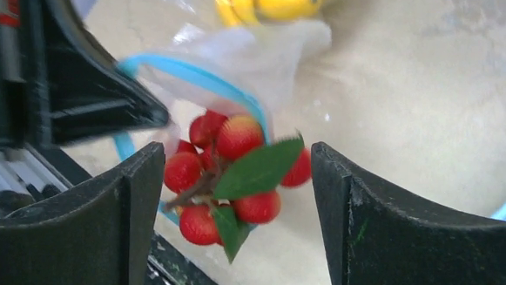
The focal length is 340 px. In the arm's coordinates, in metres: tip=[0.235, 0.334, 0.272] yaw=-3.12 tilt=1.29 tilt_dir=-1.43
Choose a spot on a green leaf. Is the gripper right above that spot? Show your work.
Green leaf: at (256, 173)
Where the gripper would land: (332, 206)
Gap right in the picture ≈ -0.028 m
Gap up in the picture ≈ 0.010 m
Picture right, in the arm's axes = (cos(yaw), sin(yaw)) = (cos(-3.12), sin(-3.12)) = (-1.000, -0.022)
Picture up, in the arm's axes = (-sin(yaw), cos(yaw)) = (0.022, -1.000)
Move = gap right · picture right + gap up · picture up = -0.028 · (-1.000, -0.022) + 0.010 · (0.022, -1.000) = (0.028, -0.009) m
Target = tip + move = (0.235, 0.334) + (0.028, -0.009) = (0.263, 0.325) m
Length of the move = √(0.028² + (-0.009)²) = 0.029 m
Lined up (within 0.02 m)? 0.029 ≥ 0.02, so no
